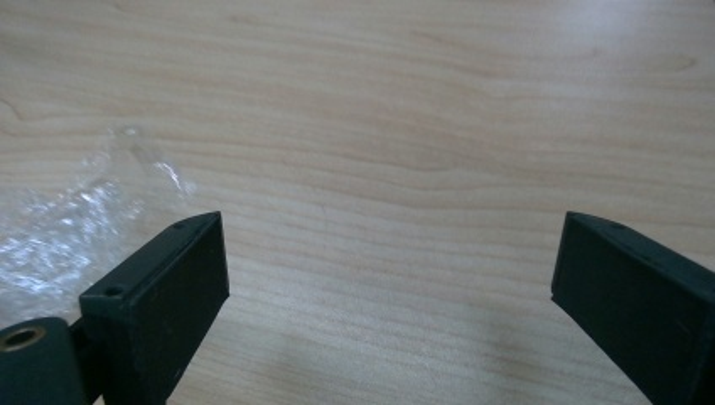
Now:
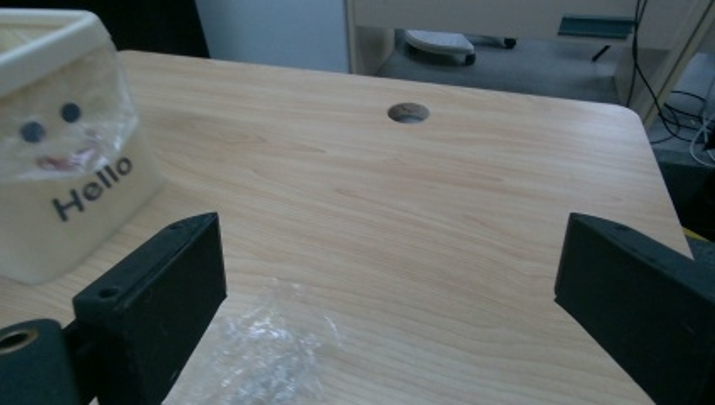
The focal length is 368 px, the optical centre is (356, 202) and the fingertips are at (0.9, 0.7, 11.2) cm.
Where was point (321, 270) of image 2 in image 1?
[195, 120]
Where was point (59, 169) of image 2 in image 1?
out of view
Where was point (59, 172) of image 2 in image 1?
out of view
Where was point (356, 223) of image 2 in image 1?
[254, 56]
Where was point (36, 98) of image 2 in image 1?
out of view
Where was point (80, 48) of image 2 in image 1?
out of view
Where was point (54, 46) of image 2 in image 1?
out of view
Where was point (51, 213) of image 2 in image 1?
out of view
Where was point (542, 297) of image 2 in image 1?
[519, 125]
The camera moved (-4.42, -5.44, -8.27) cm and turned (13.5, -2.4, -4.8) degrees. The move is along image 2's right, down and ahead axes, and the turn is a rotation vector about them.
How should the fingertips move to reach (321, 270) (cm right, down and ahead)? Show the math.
In image 1: (195, 120)
Lens distortion: small
Without the rotation = (195, 120) rotated by (-13.5, 2.4, 4.8) degrees = (221, 197)
Parallax in x = 221 - 321 = -100 px
Pixels from centre = 221 - 356 = -135 px
Depth = (focal length * move right - pixels from centre * move ahead) / parallax = (368 * (-4.42) - (-135) * (-8.27)) / (-100) = (-1626.56 - 1116.45) / (-100) = -2743.01 / (-100) = 27.4 cm
Right of the camera = (x - centre x) * depth / focal length = (321 - 356) * 27.4 / 368 = -2.6 cm
Down from the camera = (y - centre y) * depth / focal length = (270 - 202) * 27.4 / 368 = 5.1 cm
From the fingertips = (right, down, depth) - fingertips = (-2.6, 5.1, 27.4) - (0.9, 0.7, 11.2) = (-3.5, 4.4, 16.2) cm
If I closed now, would that point be between the fingertips? no
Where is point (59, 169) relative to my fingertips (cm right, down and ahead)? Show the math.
In image 1: out of view, so can't triangulate
Depth ~ 24.2 cm
Right of the camera ~ -19.8 cm
Down from the camera ~ -2.2 cm
From the fingertips = (right, down, depth) - fingertips = (-19.8, -2.2, 24.2) - (0.9, 0.7, 11.2) = (-20.7, -2.9, 13.0) cm
If I closed now, would that point be between the fingertips? no
